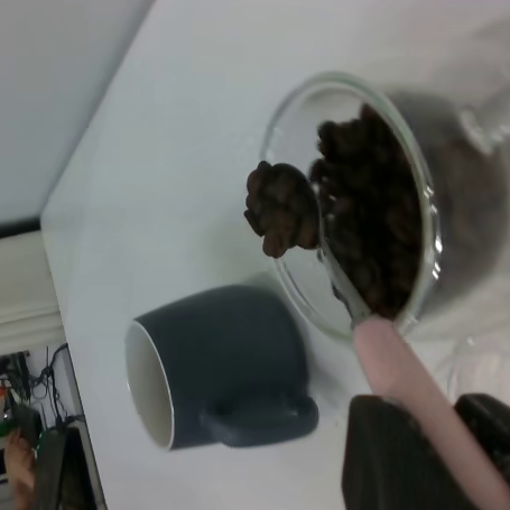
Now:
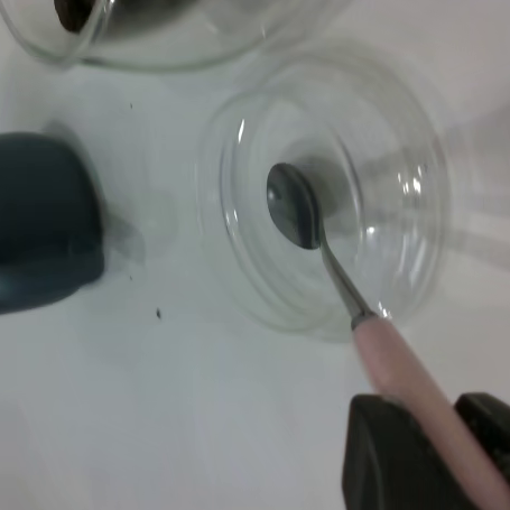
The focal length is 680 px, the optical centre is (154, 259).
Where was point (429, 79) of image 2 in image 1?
out of view
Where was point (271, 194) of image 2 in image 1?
hidden
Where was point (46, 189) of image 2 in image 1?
[264, 344]
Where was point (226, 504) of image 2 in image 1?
out of view
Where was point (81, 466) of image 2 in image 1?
out of view
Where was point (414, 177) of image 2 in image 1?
out of view
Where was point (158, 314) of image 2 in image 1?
hidden
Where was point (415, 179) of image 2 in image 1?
out of view
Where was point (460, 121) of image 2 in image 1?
out of view
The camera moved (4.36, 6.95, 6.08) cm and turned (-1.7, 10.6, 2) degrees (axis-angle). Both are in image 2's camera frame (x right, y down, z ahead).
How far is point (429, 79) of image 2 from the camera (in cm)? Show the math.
Same point in image 1: out of view, so can't triangulate
Estimated depth ≈ 18.0 cm
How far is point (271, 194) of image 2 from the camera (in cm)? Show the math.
Same point in image 1: hidden, so can't triangulate
Estimated depth ≈ 23.3 cm
